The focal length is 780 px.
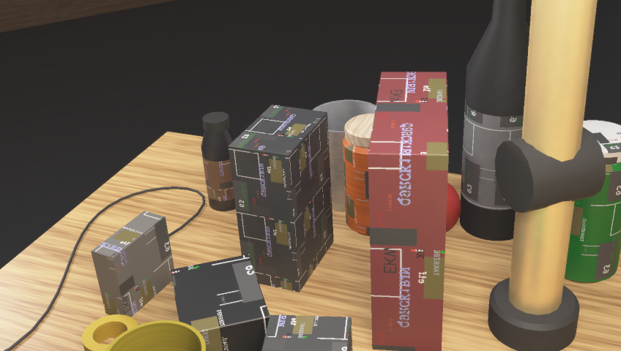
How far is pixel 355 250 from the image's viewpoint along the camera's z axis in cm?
85.2

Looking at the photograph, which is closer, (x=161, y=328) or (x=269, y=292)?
(x=161, y=328)

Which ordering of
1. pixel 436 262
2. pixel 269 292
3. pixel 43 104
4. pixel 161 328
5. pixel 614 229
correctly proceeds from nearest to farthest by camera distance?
pixel 161 328, pixel 436 262, pixel 614 229, pixel 269 292, pixel 43 104

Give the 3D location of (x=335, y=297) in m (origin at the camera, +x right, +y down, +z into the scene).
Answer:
(0.025, 0.122, 0.785)

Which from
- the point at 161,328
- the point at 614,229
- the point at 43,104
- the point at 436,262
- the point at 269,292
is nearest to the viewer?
the point at 161,328

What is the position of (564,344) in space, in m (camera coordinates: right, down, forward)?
(0.225, 0.150, 0.695)

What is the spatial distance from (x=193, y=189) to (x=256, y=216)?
0.23m

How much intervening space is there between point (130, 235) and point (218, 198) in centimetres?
18.2

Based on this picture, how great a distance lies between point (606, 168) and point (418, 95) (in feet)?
0.60

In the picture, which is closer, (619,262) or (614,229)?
(614,229)

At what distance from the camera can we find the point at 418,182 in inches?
24.44

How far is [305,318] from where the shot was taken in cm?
64.0

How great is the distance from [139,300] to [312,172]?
0.702ft

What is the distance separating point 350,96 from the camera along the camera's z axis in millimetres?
2706

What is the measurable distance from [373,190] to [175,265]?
30.4cm

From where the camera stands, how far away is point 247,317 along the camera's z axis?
0.65 meters

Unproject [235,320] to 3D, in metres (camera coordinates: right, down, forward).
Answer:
(-0.062, 0.121, 0.651)

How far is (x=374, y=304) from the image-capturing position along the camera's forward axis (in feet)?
2.26

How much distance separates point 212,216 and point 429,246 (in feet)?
1.16

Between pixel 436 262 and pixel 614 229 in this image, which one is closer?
pixel 436 262

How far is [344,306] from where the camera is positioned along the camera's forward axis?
2.530 feet

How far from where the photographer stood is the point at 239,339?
65.7cm

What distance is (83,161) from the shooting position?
7.869 ft
